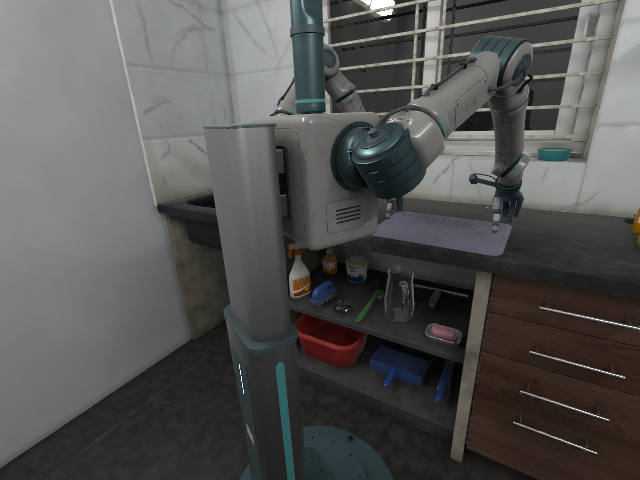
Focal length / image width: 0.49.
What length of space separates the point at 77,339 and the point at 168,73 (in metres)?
1.267

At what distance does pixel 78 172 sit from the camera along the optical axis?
4.291 feet

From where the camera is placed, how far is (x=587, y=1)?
1.165 m

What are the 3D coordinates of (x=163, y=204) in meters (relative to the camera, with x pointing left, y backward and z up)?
(0.771, -1.612, 0.175)

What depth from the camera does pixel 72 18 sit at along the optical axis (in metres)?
1.217

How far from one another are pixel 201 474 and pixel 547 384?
1192 millimetres

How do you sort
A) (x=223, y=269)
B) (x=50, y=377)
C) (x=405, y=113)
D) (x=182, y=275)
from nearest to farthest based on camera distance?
(x=405, y=113), (x=50, y=377), (x=182, y=275), (x=223, y=269)

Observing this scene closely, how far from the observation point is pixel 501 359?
3.256 ft

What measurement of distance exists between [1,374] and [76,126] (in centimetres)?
96.3

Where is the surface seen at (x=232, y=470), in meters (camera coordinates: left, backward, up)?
(0.319, -1.194, -0.840)

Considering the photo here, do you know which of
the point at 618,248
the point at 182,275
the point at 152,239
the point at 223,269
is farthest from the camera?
the point at 223,269

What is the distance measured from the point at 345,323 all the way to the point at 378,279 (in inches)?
16.12

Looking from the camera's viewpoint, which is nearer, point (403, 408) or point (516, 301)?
point (516, 301)

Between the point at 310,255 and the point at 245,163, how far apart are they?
1240mm

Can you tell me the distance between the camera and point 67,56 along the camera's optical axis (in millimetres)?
1221

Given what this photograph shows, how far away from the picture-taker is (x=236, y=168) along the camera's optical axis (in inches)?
21.16

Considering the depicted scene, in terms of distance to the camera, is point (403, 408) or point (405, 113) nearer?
point (405, 113)

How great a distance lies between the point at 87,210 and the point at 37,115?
375mm

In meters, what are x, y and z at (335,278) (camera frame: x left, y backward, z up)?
(-0.081, -1.702, -0.200)

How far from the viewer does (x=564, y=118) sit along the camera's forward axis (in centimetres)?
130.0

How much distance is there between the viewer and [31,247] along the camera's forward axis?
1216 mm

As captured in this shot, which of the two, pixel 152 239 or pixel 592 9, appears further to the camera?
pixel 152 239

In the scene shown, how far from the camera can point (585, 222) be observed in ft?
3.682
